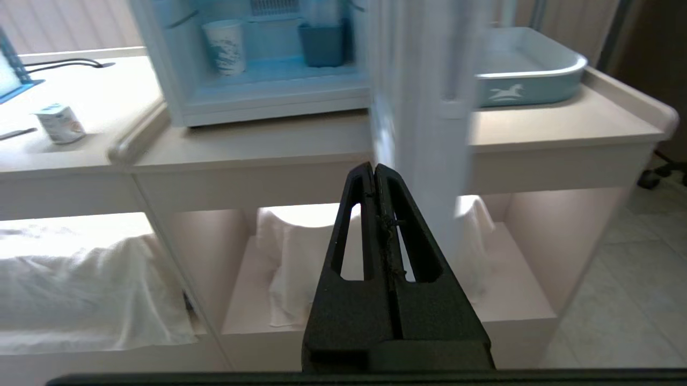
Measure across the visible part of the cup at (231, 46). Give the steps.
Real size: about 6.3 cm
Opposite edges: (210, 50), (243, 45)
Apparent size = sqrt((243 - 210)^2 + (50 - 45)^2) = 33 px
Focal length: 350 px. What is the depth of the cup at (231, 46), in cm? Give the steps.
Depth = focal length * real size / apparent size = 350 * 6.3 / 33 = 66.8 cm
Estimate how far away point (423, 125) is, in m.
0.218
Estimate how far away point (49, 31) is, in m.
1.053
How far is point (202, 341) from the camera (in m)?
0.855
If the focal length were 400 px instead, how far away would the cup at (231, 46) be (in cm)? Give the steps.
Depth = focal length * real size / apparent size = 400 * 6.3 / 33 = 76.4 cm
